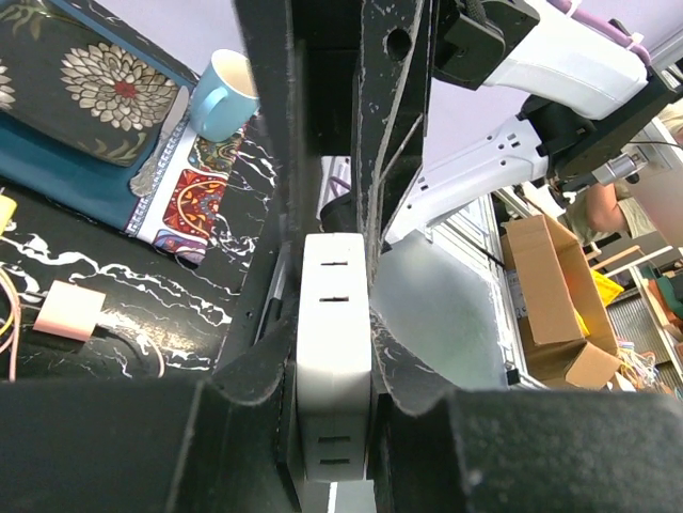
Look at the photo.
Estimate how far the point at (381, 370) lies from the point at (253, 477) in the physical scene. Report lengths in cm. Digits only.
4
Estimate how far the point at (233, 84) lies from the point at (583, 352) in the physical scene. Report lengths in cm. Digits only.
83
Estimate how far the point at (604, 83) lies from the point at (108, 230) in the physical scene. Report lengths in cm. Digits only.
49
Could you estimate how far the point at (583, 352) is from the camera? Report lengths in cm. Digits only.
86
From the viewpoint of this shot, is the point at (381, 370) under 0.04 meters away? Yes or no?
no
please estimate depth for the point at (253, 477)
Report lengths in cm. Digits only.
6
